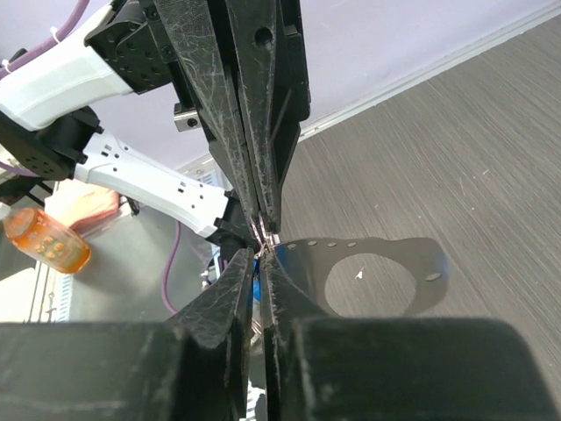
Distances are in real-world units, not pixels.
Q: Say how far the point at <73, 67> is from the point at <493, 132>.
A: 23.6 in
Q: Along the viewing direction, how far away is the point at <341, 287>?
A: 22.3 in
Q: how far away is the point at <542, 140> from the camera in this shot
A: 22.8 in
